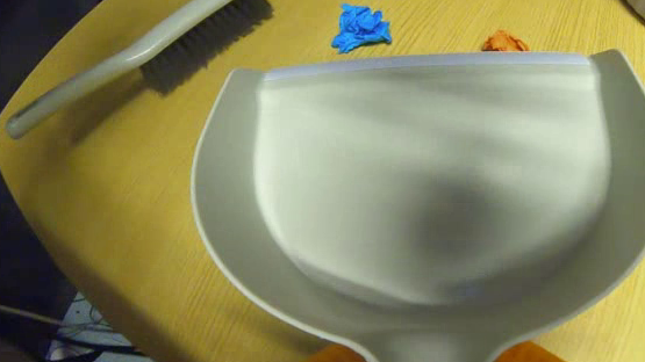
Could you estimate how far the grey dustpan at <429, 192> is from the camera in meters?
~0.171 meters
Roughly how far is the spot at pixel <581, 181> from the orange scrap at <504, 43> in the actual scene in meters?
~0.150 meters
How far does the camera sit from the orange scrap at <504, 43> in meters?
~0.231 meters
What is the depth value of the blue scrap at <360, 26> in meters?
~0.271 meters
How far is the broom at <149, 52> from me, looking through this camera in meters?
~0.291 meters
camera to the spot at pixel <335, 140> distance pls
Measure in meters.
~0.195 meters
what is distance of the spot at pixel <314, 318> to the camera
Measure in meters.
~0.132 meters
distance from the spot at pixel <314, 318> to the grey dustpan at <429, 192> in meters?
~0.086 meters
